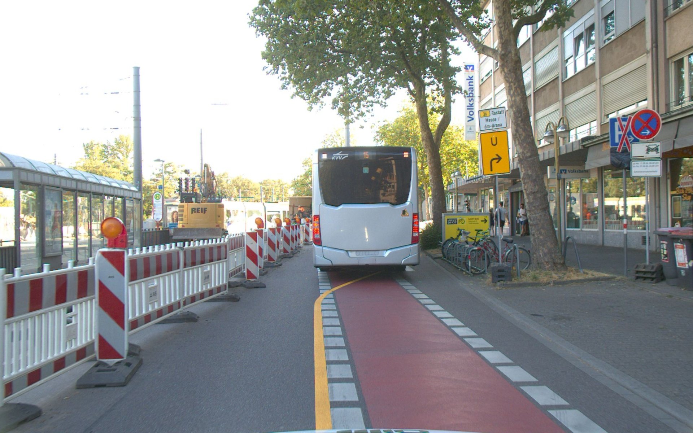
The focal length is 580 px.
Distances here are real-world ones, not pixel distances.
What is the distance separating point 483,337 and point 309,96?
66.9 feet

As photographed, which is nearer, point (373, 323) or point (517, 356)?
point (517, 356)

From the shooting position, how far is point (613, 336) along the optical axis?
24.2ft

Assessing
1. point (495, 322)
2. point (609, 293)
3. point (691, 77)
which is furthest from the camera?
point (691, 77)

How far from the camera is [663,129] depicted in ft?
46.5

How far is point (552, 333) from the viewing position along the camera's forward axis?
7.59 metres

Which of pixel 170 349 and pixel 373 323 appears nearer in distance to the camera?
pixel 170 349

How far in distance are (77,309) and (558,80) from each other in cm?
2532

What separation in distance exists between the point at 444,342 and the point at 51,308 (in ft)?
14.1

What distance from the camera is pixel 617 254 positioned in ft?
57.9

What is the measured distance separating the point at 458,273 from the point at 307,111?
17901 millimetres

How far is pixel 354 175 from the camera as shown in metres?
13.1

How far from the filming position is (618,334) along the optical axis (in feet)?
24.4

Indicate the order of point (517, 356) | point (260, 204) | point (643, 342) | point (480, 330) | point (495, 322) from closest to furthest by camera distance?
point (517, 356) < point (643, 342) < point (480, 330) < point (495, 322) < point (260, 204)

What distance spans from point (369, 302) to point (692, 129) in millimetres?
8397

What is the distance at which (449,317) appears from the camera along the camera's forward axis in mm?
8816

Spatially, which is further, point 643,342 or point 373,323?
point 373,323

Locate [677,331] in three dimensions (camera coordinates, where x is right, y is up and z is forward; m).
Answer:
(4.23, -1.47, 7.58)

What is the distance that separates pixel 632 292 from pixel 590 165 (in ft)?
26.5

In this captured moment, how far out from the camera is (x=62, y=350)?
5.22 m

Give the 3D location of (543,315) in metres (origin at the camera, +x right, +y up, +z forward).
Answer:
(2.90, -1.49, 8.81)

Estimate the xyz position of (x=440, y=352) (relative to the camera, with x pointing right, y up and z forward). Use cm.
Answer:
(101, -152, 665)

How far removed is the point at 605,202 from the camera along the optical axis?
22.0 meters
